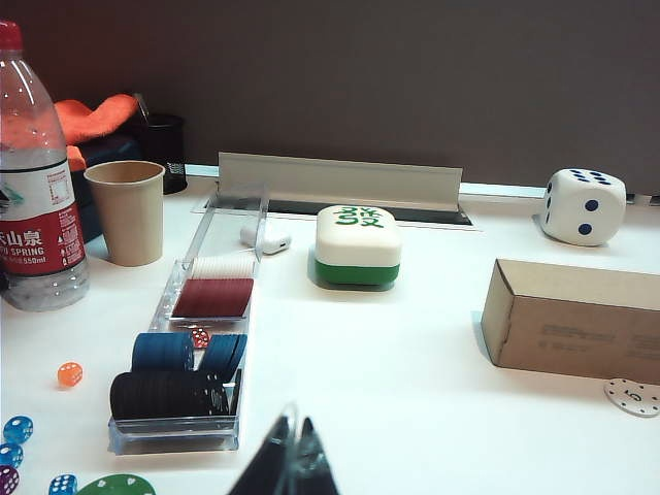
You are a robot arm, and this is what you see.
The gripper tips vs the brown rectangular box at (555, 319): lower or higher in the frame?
Lower.
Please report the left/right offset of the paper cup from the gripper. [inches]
Left: 7.6 inches.
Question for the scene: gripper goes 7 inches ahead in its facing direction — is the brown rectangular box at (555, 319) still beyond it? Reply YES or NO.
YES.
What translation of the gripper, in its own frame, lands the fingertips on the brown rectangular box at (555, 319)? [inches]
Right: 6.8 inches, down: 5.5 inches, forward: 8.8 inches.
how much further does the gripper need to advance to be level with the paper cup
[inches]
13.7 inches.
